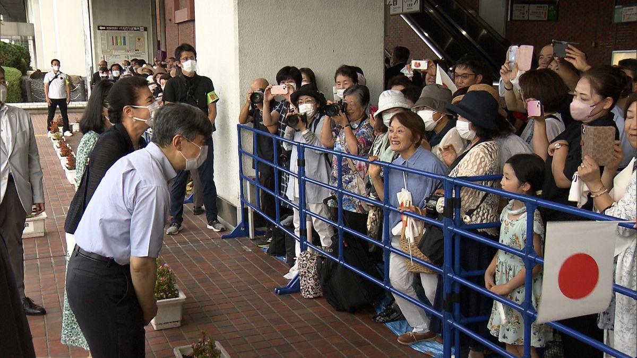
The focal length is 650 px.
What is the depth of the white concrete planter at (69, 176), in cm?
1018.0
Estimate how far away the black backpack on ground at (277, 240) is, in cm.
666.4
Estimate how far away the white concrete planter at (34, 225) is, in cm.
748.8
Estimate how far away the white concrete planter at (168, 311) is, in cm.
498.4
